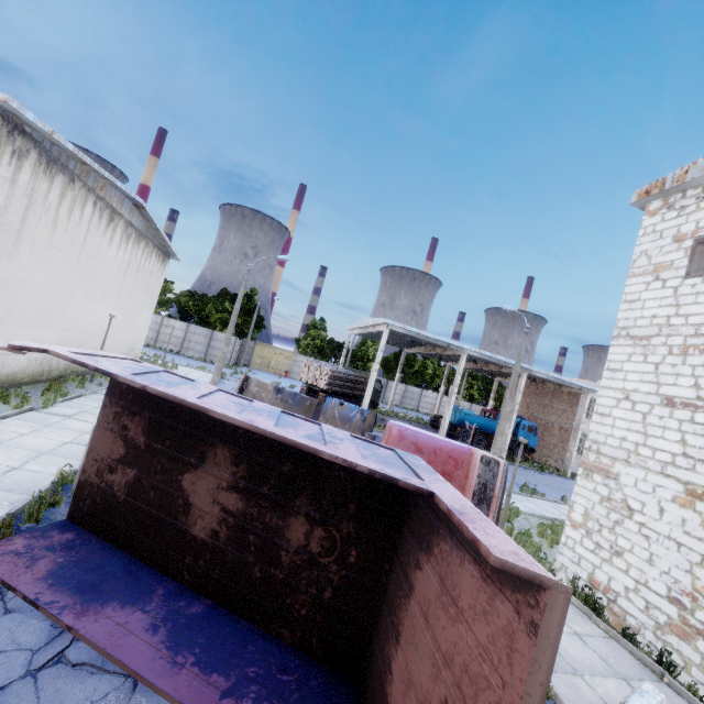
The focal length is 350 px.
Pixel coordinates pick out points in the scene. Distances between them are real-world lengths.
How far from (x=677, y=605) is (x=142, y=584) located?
1000 centimetres

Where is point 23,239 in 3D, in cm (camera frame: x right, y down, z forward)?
(-1037, -356, 1112)

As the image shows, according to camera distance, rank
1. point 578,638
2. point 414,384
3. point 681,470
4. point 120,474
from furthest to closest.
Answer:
point 414,384
point 681,470
point 578,638
point 120,474

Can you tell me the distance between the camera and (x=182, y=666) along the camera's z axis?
13.6ft

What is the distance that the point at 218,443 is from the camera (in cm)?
554

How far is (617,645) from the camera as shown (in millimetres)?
7379

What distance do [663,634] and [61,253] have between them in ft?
67.1

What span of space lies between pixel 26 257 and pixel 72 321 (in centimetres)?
426

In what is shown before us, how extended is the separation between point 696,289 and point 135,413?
12.4 meters

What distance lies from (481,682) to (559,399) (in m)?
38.7

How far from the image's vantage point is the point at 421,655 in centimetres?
331

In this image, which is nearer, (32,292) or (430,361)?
(32,292)

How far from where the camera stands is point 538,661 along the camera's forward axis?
214cm

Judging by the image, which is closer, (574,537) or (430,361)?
(574,537)

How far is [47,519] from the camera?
623 centimetres

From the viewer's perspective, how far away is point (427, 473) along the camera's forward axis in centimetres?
396

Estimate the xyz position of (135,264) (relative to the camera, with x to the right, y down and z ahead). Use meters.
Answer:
(-12.03, -4.87, 19.59)

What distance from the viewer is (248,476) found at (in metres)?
5.34

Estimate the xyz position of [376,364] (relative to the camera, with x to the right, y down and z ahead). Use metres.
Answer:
(1.91, 0.98, 27.14)

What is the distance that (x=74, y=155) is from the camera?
1170 centimetres

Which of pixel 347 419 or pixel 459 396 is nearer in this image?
pixel 347 419

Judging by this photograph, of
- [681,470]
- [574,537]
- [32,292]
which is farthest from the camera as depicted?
[32,292]

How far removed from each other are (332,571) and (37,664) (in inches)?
131
